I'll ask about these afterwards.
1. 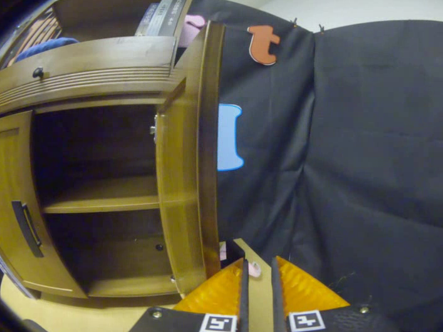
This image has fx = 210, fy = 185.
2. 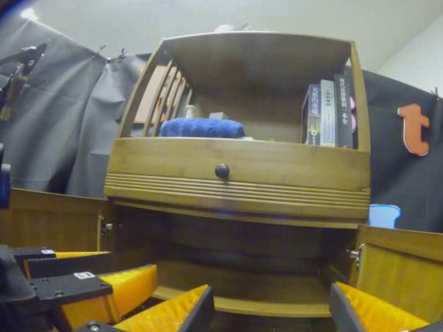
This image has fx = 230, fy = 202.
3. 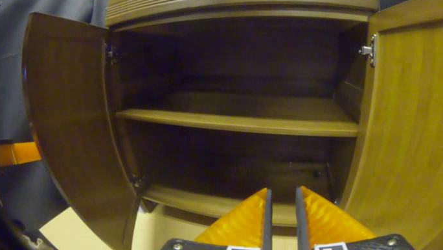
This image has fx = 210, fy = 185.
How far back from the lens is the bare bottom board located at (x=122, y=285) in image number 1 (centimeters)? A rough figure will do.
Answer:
Along the camera's viewing axis, the bare bottom board located at (x=122, y=285) in image number 1 is 40cm out.
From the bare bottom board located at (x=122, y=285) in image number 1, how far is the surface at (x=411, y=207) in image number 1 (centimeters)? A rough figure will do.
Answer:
The 3D distance between the bare bottom board located at (x=122, y=285) in image number 1 and the surface at (x=411, y=207) in image number 1 comes to 96cm.
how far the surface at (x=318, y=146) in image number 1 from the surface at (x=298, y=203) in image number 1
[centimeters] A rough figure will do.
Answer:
Measured in 3D, the distance from the surface at (x=318, y=146) in image number 1 to the surface at (x=298, y=203) in image number 1 is 38cm.
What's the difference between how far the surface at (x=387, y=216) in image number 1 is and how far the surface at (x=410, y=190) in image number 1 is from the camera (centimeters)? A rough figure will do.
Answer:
Behind the surface at (x=410, y=190) in image number 1, at a greater camera distance, sits the surface at (x=387, y=216) in image number 1, by 8cm.
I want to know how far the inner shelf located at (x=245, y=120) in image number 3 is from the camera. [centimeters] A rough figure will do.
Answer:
The depth of the inner shelf located at (x=245, y=120) in image number 3 is 39cm.
